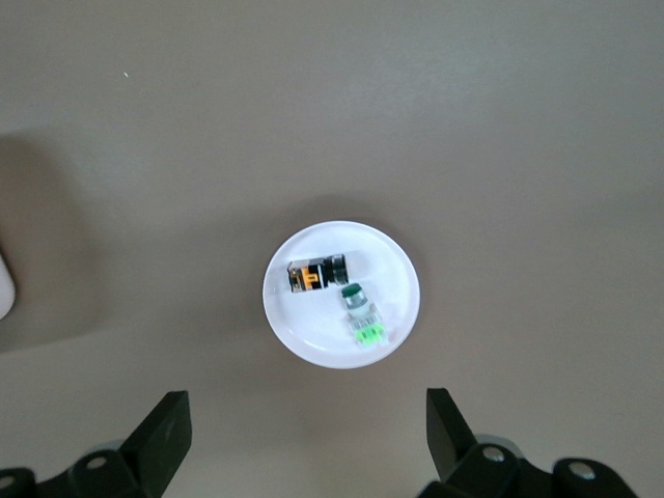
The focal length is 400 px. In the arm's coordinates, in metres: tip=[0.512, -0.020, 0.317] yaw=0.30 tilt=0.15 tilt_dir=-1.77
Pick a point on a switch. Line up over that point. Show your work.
Switch: pixel (317, 276)
Going straight down, the gripper lands at: (341, 237)
Offset right in the picture ≈ -0.026 m
Offset up in the picture ≈ -0.039 m
Picture right, in the arm's axes = (cos(yaw), sin(yaw)) = (cos(0.30), sin(0.30)) = (0.955, 0.296)
Picture up, in the arm's axes = (-sin(yaw), cos(yaw)) = (-0.296, 0.955)
Move = offset right * picture right + offset up * picture up = -0.026 * (0.955, 0.296) + (-0.039) * (-0.296, 0.955) = (-0.013, -0.045) m
New position = tip + move = (0.512, -0.020) + (-0.013, -0.045) = (0.499, -0.065) m
Length of the move = sqrt((-0.013)^2 + (-0.045)^2) = 0.047 m
Already lined up (within 0.02 m)? 0.047 >= 0.02, so no
